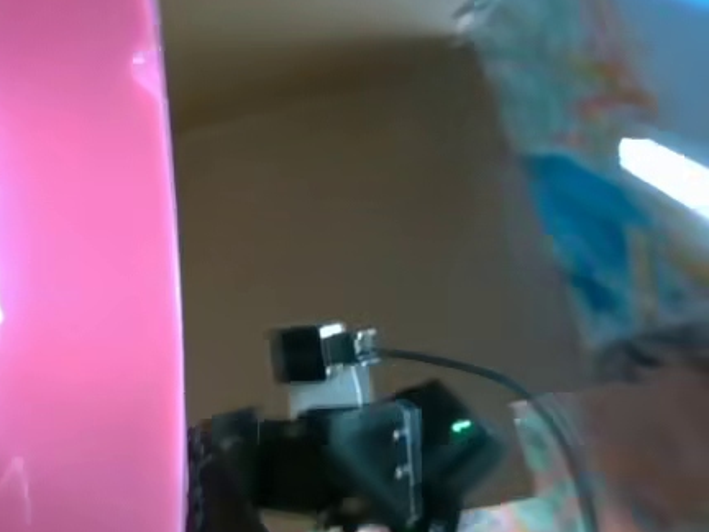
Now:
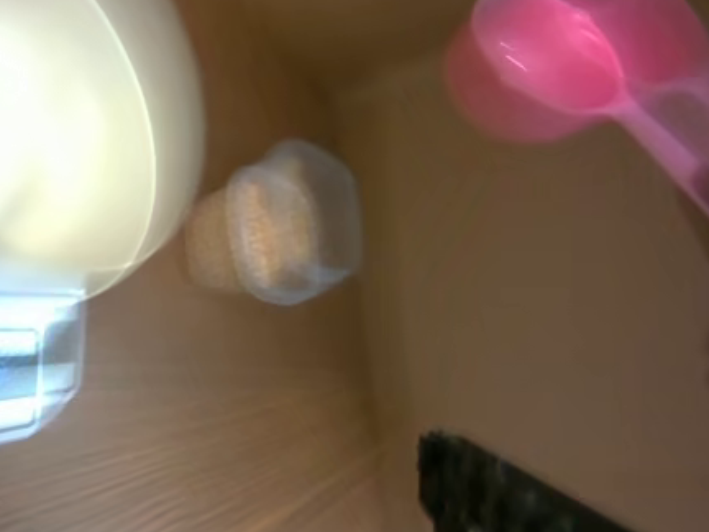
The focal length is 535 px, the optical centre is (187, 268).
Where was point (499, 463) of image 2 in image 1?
on the gripper
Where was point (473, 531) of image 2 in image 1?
on the gripper
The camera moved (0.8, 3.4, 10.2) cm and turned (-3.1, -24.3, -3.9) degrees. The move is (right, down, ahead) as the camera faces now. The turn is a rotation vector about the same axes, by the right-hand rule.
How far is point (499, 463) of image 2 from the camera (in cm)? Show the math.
Match in image 1: it moves with the camera, so can't triangulate
Depth by eye ≈ 7.8 cm
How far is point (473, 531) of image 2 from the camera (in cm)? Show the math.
Match in image 1: it moves with the camera, so can't triangulate
Depth by eye ≈ 8.3 cm
